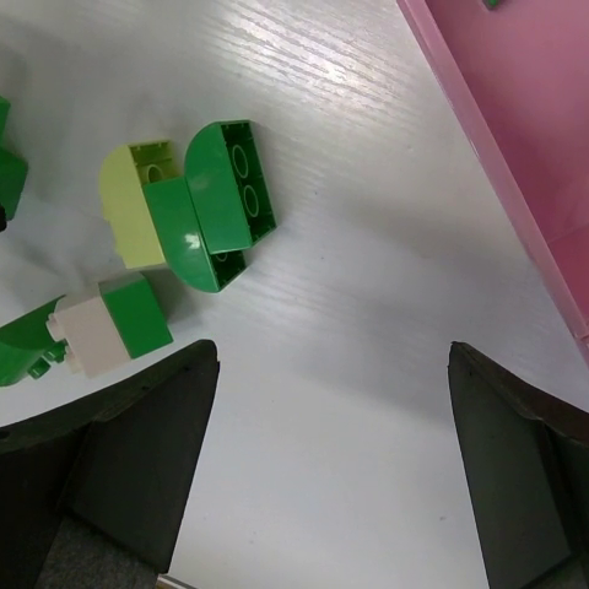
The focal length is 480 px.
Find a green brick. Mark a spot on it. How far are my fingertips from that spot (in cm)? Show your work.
Where the fingertips would meet: pixel (330, 353), depth: about 14.9 cm
Green brick: pixel (225, 178), depth: about 17.7 cm
Ahead = object depth - fingertip depth = 17.7 - 14.9 = 2.8 cm
Right of the fingertips: about -4.0 cm
Down from the fingertips: about -6.1 cm
Total distance = sqrt(ahead^2 + right^2 + down^2) = sqrt(2.8^2 + (-4.0)^2 + (-6.1)^2) = 7.8 cm
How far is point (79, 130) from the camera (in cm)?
21.2
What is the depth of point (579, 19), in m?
0.17
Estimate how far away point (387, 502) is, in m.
0.26
